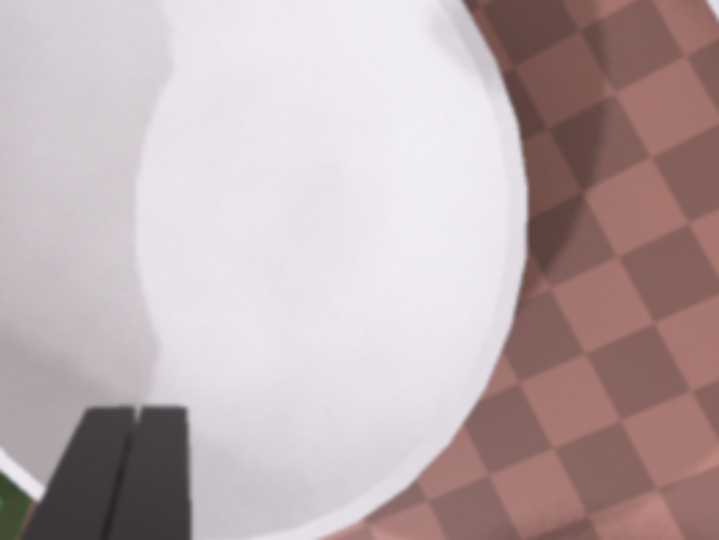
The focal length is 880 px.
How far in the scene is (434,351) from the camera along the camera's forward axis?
16.0 centimetres

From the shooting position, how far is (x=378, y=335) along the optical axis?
173 millimetres

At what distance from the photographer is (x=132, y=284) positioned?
19.0 centimetres

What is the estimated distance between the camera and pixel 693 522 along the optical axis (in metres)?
0.168

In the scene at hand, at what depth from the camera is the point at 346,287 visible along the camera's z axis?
0.177 meters

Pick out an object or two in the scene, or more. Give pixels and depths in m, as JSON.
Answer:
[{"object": "bowl", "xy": [217, 199], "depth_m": 0.183}]

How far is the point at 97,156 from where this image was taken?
0.189m
